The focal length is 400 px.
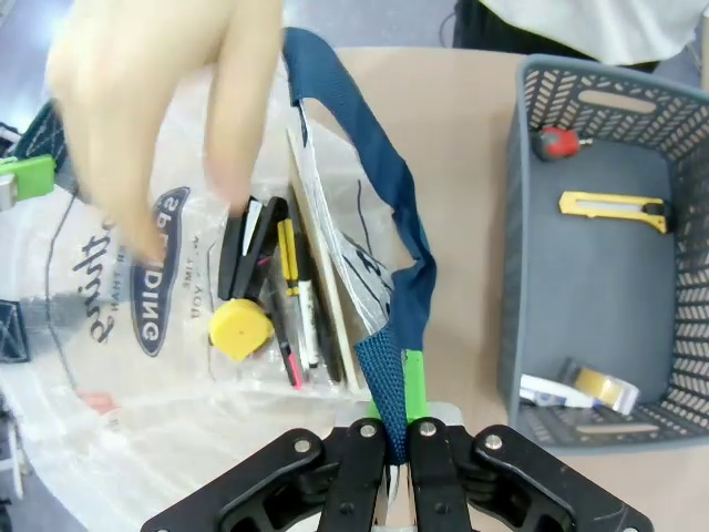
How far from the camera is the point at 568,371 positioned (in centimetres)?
35.8

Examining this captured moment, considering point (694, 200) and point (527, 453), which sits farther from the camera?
point (694, 200)

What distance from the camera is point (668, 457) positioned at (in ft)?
1.058

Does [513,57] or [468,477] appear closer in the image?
[468,477]

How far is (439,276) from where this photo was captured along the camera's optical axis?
1.289 feet

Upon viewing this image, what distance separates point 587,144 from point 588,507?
40.3cm

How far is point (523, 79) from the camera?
0.261m

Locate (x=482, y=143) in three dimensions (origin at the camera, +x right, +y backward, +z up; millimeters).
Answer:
(130, -402, 139)

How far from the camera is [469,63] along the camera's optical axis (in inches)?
16.34

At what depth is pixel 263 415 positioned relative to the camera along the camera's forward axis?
1.176ft

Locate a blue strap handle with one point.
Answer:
(396, 188)

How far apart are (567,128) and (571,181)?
5.8cm

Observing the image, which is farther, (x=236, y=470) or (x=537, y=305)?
(x=537, y=305)

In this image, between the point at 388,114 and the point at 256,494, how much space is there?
0.413 m

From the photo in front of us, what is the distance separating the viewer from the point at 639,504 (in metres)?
0.321

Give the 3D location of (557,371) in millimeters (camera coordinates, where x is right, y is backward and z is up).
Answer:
(196, -360, -98)

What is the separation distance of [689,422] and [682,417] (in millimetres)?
22

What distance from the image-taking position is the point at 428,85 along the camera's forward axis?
0.419 meters
